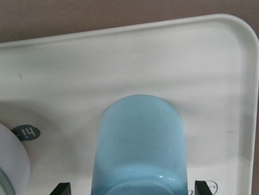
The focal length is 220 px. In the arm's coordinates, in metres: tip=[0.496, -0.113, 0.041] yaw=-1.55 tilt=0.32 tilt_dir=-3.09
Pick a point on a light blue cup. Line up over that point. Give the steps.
Light blue cup: at (138, 165)
Where the gripper would land: (133, 187)
Error right in the image: about 0.006 m
Error up in the image: about 0.044 m
Image right, in the arm's axes = (cos(yaw), sin(yaw)) = (cos(-1.55), sin(-1.55)) = (0.021, -1.000)
Image up, in the arm's axes = (-sin(yaw), cos(yaw)) = (1.000, 0.021)
Move = error right * image right + error up * image up = 0.006 * (0.021, -1.000) + 0.044 * (1.000, 0.021) = (0.044, -0.005) m
Goal = tip + move = (0.496, -0.113) + (0.044, -0.005) = (0.540, -0.118) m
Length of the move = sqrt(0.044^2 + (-0.005)^2) = 0.044 m
Lined up before the move (within 0.02 m)? 0.044 >= 0.02, so no
